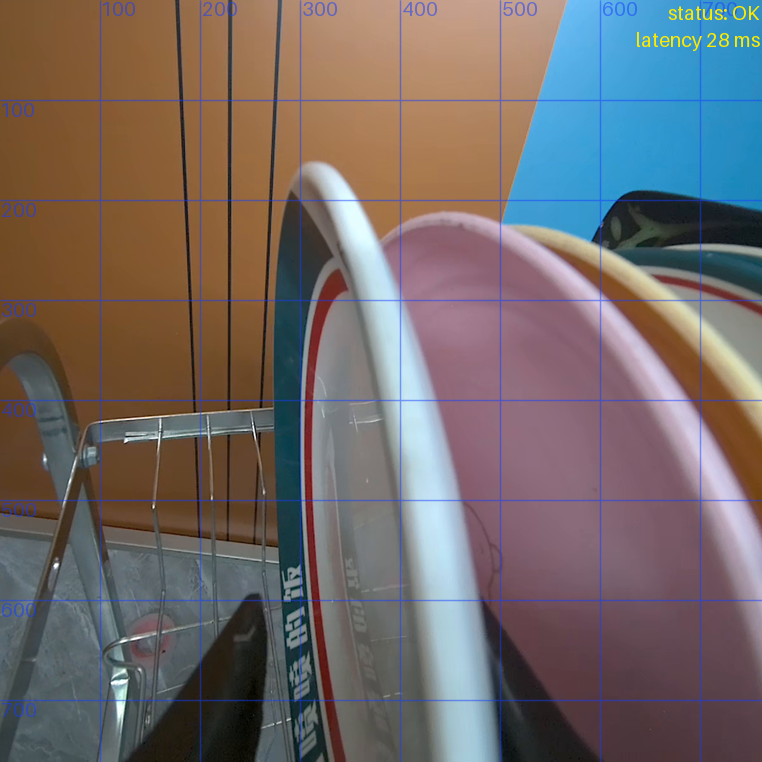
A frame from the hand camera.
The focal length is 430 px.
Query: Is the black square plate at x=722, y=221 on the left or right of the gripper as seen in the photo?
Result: The lateral correction needed for the black square plate at x=722, y=221 is to the right.
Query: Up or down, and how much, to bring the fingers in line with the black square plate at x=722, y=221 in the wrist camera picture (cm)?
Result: On the wrist cam picture, the black square plate at x=722, y=221 is away from where the fingers aim, vertically, by 6.0 cm up.
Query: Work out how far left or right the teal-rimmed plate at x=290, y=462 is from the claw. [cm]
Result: The left-right offset of the teal-rimmed plate at x=290, y=462 with respect to the end effector is 3.4 cm left.
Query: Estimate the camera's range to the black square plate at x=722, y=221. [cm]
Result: The camera sees the black square plate at x=722, y=221 at a depth of 16.7 cm.
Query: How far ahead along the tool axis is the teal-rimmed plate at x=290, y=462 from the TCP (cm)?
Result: Moving straight along its axis, the tool tip reaches the level of the teal-rimmed plate at x=290, y=462 after 11.5 cm.
